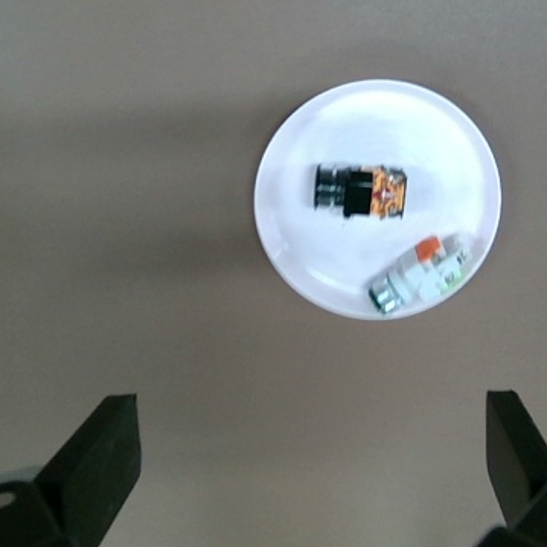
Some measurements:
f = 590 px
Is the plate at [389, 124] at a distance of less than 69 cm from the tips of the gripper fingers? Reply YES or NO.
YES

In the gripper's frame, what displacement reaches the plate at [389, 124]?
right by 4.2 cm; up by 7.5 cm; forward by 28.7 cm

